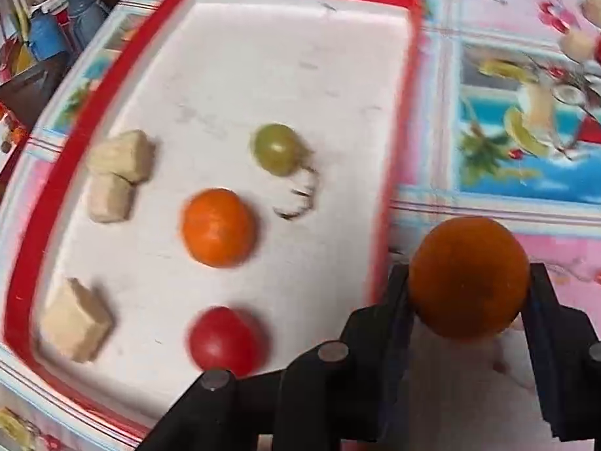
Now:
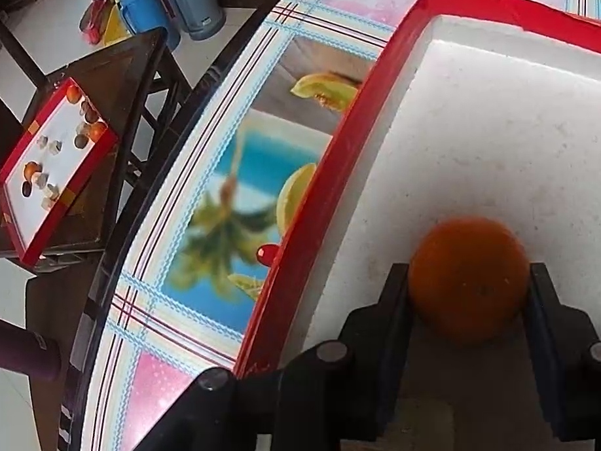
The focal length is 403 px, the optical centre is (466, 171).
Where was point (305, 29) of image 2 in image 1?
[134, 9]
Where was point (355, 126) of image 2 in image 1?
[139, 39]
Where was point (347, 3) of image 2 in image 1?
out of view
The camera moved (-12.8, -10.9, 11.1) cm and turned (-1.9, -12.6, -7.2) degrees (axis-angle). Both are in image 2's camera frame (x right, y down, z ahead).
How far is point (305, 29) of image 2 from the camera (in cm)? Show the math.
Same point in image 1: (134, 9)
Lens distortion: too large to triangulate
Depth by eye ≈ 16.7 cm
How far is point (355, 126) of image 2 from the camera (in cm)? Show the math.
Same point in image 1: (139, 39)
Lens distortion: too large to triangulate
Depth by eye ≈ 12.7 cm
